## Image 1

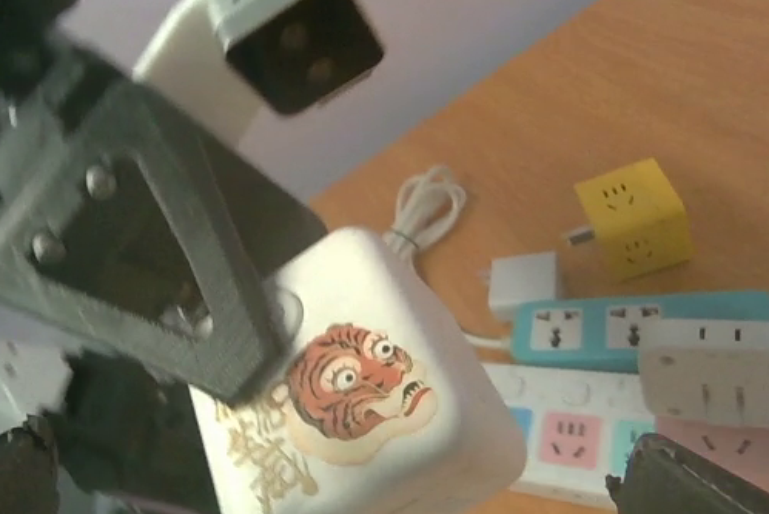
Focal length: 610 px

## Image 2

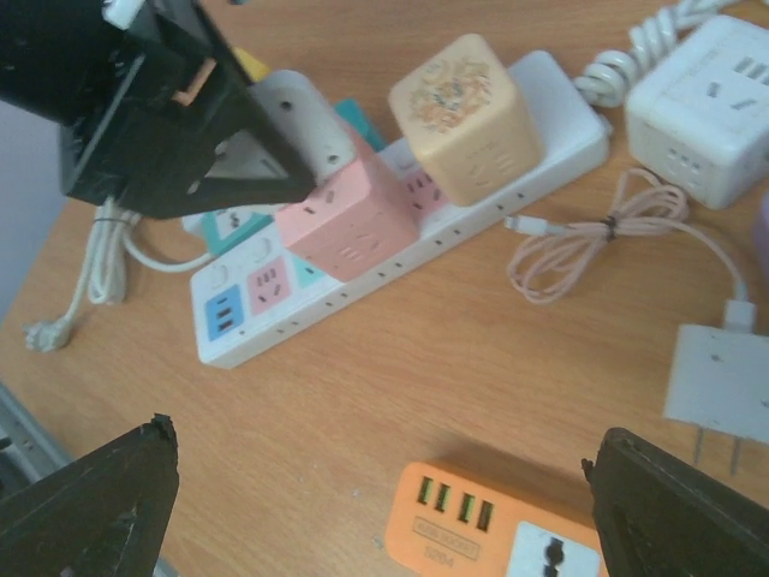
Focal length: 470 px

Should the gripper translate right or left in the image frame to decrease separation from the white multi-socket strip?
Left.
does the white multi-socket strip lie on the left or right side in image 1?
Right.
